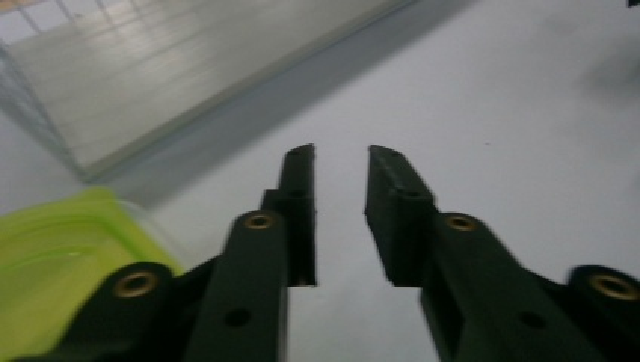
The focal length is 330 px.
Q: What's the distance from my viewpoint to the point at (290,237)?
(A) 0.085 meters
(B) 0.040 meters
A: (A)
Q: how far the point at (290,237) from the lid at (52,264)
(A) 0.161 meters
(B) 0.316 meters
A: (A)
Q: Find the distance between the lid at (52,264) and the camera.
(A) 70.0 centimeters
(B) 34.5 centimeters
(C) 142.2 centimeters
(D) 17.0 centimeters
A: (D)
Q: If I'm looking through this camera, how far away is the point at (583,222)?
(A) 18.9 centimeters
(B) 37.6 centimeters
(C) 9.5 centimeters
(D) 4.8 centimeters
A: (A)
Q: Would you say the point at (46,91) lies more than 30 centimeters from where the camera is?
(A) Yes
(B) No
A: (B)
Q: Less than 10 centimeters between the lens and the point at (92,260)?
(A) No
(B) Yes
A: (A)
